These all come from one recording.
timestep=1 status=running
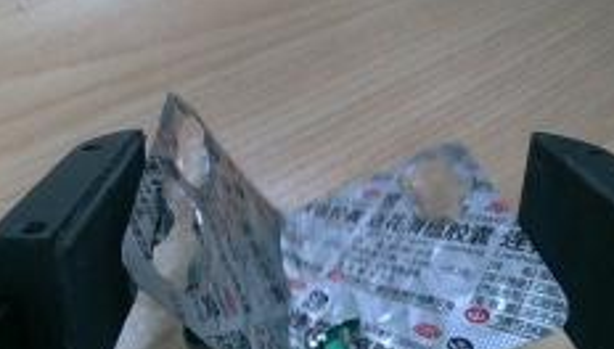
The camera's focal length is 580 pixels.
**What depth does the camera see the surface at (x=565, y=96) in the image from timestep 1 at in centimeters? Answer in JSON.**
{"result_cm": 16.6}

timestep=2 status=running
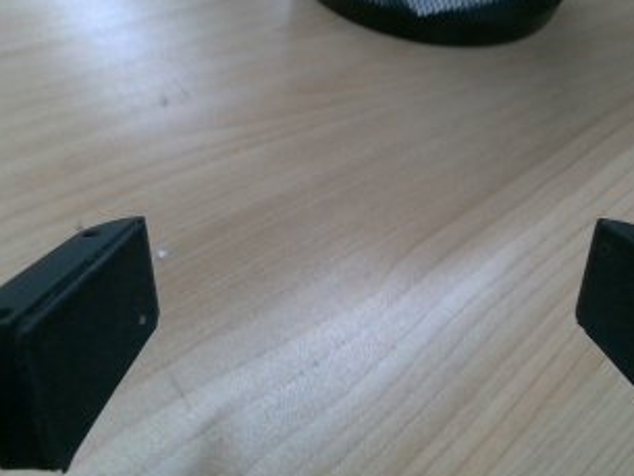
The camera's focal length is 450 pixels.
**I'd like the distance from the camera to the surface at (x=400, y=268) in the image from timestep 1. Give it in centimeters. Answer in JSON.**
{"result_cm": 10.1}

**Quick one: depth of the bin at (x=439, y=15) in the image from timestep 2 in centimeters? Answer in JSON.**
{"result_cm": 25.9}

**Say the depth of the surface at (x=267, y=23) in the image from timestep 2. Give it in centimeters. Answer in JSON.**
{"result_cm": 27.1}

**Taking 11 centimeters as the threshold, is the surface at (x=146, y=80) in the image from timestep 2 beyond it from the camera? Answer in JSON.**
{"result": true}

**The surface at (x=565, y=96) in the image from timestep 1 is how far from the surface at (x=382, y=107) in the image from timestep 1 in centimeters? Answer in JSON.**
{"result_cm": 5.4}

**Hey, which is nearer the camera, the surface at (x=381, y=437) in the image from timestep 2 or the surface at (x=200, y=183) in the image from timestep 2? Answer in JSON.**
{"result": "surface at (x=381, y=437) in the image from timestep 2"}

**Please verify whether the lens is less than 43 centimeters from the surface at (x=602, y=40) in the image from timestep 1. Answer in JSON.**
{"result": true}

